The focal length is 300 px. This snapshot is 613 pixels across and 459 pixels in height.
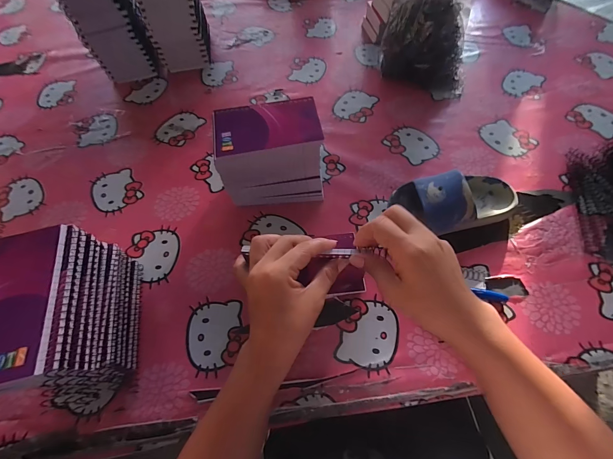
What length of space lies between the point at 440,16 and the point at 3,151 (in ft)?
2.485

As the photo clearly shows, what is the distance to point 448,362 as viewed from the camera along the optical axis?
339 mm

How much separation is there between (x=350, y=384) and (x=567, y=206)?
1.286 ft

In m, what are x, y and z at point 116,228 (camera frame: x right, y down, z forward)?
(-0.277, -0.002, 0.442)

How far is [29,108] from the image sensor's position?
1.876ft

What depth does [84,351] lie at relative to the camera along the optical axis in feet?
0.871

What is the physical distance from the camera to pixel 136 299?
375 mm

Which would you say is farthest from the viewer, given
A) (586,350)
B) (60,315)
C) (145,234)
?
(145,234)

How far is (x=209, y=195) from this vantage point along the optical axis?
18.48 inches

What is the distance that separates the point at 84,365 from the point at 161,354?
99 millimetres

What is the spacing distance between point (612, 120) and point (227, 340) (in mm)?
701

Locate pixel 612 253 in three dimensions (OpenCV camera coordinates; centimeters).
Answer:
(40.0, 3.2, 39.5)

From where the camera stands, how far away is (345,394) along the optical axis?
0.328 metres

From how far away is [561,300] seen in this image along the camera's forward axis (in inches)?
14.45

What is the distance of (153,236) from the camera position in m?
0.435

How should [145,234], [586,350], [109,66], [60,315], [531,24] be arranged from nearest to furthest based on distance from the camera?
[60,315]
[586,350]
[145,234]
[109,66]
[531,24]

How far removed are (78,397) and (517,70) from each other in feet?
2.674

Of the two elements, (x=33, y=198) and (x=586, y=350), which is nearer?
(x=586, y=350)

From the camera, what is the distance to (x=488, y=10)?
2.235ft

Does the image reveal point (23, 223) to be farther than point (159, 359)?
Yes

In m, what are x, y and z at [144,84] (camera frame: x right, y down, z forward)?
(-0.323, -0.289, 0.600)

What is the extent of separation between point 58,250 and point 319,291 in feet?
0.778

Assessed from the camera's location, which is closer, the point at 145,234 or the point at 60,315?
the point at 60,315
